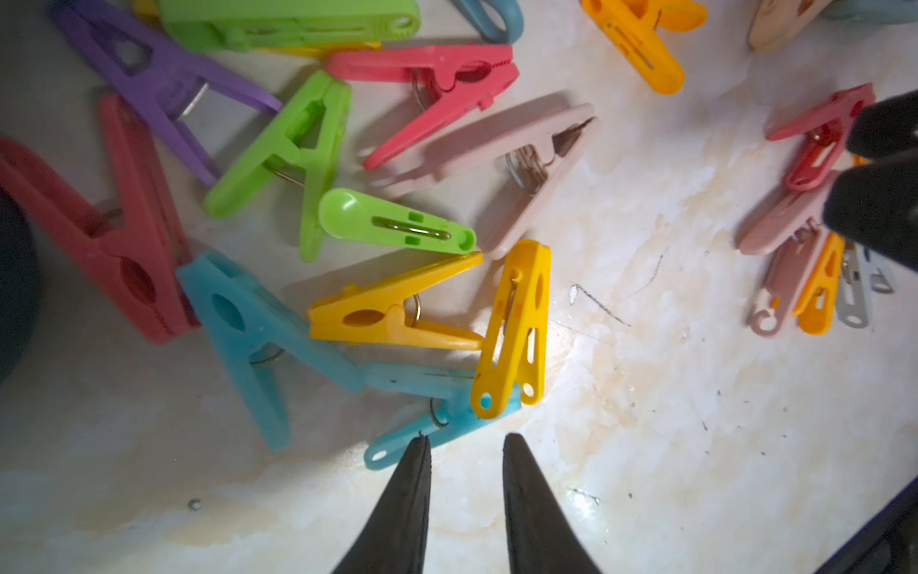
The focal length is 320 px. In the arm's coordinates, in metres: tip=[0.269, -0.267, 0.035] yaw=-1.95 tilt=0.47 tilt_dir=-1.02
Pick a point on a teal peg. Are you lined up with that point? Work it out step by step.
Teal peg: pixel (437, 432)
Where the gripper would land: (447, 430)
Gap right in the image ≈ -0.002 m
Gap up in the image ≈ -0.002 m
Image right, in the arm's axes = (cos(yaw), sin(yaw)) = (cos(-1.95), sin(-1.95)) = (-0.370, -0.929)
Image up, in the arm's axes = (-sin(yaw), cos(yaw)) = (0.929, -0.370)
Move = gap right × image right + gap up × image up = -0.002 × (-0.370, -0.929) + (-0.002) × (0.929, -0.370) = (-0.001, 0.003) m
Target = tip + move = (0.269, -0.267) + (-0.001, 0.003) = (0.268, -0.264) m
Length of the move = √((-0.001)² + 0.003²) = 0.003 m
Lined up (within 0.02 m)? 0.003 < 0.02, so yes
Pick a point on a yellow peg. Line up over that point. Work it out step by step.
Yellow peg: pixel (516, 328)
Where the gripper would land: (447, 430)
Gap right in the image ≈ 0.021 m
Gap up in the image ≈ 0.034 m
Image right, in the arm's axes = (cos(yaw), sin(yaw)) = (cos(-1.95), sin(-1.95)) = (-0.370, -0.929)
Image up, in the arm's axes = (-sin(yaw), cos(yaw)) = (0.929, -0.370)
Move = gap right × image right + gap up × image up = 0.021 × (-0.370, -0.929) + 0.034 × (0.929, -0.370) = (0.024, -0.032) m
Target = tip + move = (0.269, -0.267) + (0.024, -0.032) = (0.293, -0.299) m
Length of the move = √(0.024² + (-0.032)²) = 0.040 m
Already lined up (within 0.02 m)? 0.040 ≥ 0.02, so no
